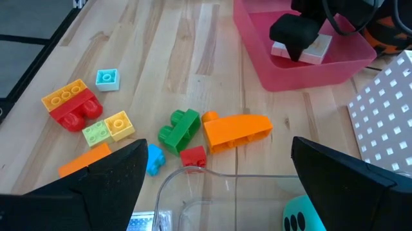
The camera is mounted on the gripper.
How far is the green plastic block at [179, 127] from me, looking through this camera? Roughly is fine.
30 centimetres
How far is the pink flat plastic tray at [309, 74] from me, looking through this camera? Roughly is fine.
34 centimetres
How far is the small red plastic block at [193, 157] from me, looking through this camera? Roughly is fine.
27 centimetres
